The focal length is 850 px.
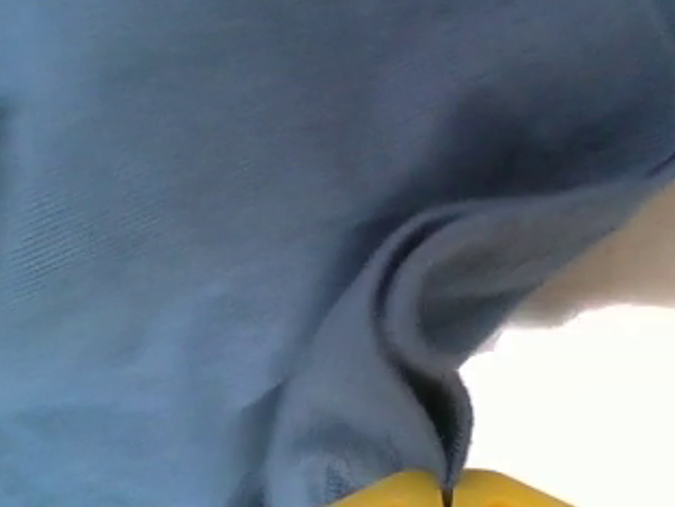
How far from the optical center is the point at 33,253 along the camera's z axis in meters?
0.129

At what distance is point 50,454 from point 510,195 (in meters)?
0.108

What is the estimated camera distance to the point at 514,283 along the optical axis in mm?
104

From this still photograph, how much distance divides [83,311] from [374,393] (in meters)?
0.051

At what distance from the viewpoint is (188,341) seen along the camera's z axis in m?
0.130

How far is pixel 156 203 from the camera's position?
117 mm

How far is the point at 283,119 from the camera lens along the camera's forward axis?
106mm

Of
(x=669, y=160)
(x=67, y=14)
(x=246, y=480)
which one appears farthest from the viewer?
(x=246, y=480)

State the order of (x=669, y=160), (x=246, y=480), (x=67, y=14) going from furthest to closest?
(x=246, y=480) > (x=67, y=14) > (x=669, y=160)

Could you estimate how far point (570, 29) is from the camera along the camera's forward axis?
3.40 inches

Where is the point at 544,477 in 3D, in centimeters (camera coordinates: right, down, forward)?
(3.0, 3.2, 12.1)

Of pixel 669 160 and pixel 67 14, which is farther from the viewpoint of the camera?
pixel 67 14

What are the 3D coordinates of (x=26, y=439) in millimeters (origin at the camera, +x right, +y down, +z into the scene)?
(-57, 34, 166)

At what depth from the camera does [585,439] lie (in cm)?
11.5

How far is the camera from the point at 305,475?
123 mm

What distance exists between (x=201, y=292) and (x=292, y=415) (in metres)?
0.022

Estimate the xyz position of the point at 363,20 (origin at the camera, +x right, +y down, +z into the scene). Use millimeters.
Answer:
(3, -27, 96)

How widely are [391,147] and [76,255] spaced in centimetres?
5.2

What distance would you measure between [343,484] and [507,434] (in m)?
0.024

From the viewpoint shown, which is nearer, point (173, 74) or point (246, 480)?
point (173, 74)

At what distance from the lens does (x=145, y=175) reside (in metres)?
0.116

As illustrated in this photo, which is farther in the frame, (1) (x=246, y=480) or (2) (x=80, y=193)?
(1) (x=246, y=480)
